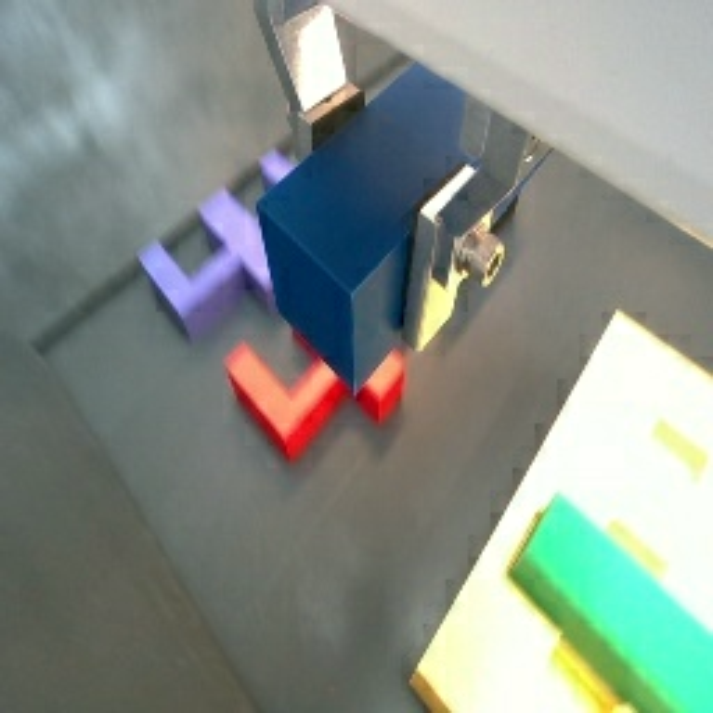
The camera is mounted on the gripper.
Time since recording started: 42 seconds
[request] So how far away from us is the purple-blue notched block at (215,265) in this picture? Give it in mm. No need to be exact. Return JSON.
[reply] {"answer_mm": 377}
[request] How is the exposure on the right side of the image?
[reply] Overexposed on the pale board
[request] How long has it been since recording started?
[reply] It has been 42 seconds since recording started.
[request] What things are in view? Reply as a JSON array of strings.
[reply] ["metal gripper", "dark blue block", "purple notched block", "red notched block", "green block", "pale board with slots", "grey surface"]
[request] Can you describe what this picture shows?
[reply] A metal gripper holds a dark blue block above a grey surface with purple and red notched pieces on it, next to a pale board with a green piece.
